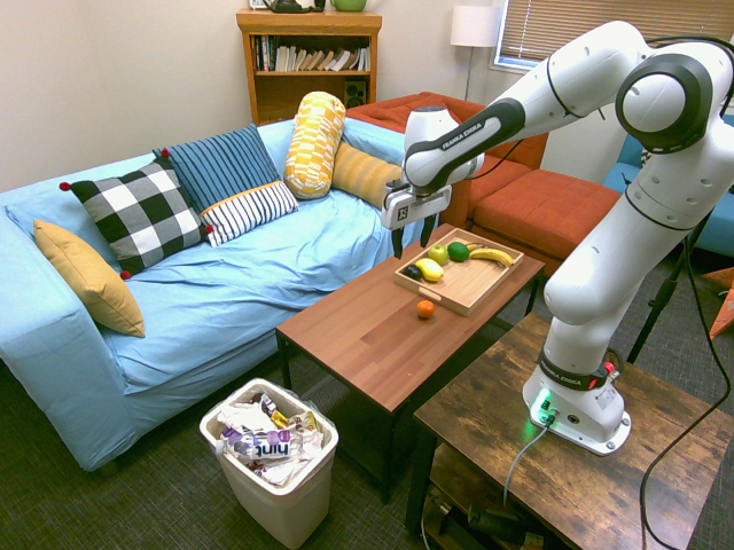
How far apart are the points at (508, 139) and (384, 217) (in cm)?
33.7
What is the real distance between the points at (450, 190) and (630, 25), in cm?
50.2
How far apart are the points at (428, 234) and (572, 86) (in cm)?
51.6
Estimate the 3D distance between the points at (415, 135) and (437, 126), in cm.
4.8
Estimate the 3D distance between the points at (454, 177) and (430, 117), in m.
0.139
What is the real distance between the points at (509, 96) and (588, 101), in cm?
11.7
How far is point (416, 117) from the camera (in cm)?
92.5
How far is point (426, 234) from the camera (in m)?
1.136
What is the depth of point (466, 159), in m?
0.800
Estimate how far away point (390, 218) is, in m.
1.004
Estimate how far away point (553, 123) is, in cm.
73.4
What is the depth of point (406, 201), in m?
1.009
